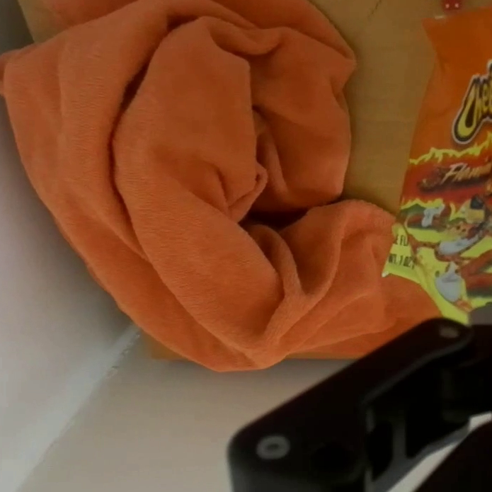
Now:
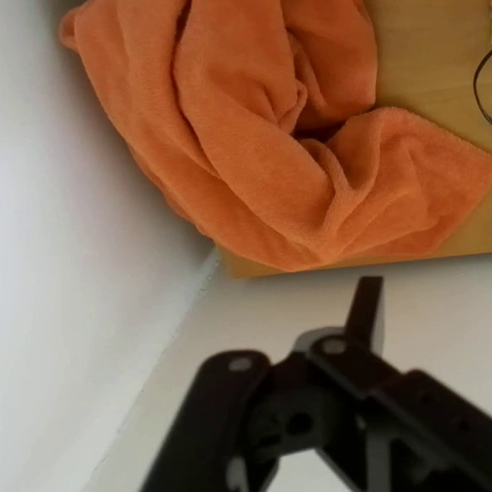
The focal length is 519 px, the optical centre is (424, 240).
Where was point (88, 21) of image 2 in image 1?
[22, 69]
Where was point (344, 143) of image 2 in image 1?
[302, 234]
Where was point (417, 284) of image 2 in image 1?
hidden
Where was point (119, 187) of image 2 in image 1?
[30, 250]
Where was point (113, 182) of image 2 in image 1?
[24, 244]
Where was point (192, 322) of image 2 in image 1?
[95, 408]
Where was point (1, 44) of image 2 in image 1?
out of view
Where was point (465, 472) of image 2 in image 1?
on the gripper
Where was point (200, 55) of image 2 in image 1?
[147, 130]
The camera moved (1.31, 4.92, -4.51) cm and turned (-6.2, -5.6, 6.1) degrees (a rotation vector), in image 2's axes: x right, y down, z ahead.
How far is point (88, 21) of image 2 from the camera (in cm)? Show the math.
Same point in image 1: (22, 69)
Lens distortion: small
With the camera's turn undone = (22, 69) rotated by (6.2, 5.6, -6.1) degrees = (67, 59)
Disparity in y = 59 - 21 = 38 px
Pixels from centre = 59 - 240 = -181 px
Depth = (focal length · move down - pixels from centre · move ahead) / disparity = (519 · 4.92 - (-181) · (-4.51)) / 38 = (2553.48 - 816.31) / 38 = 1737.17 / 38 = 45.7 cm
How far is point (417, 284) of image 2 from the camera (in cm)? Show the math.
Same point in image 1: hidden, so can't triangulate
Depth ≈ 65.0 cm
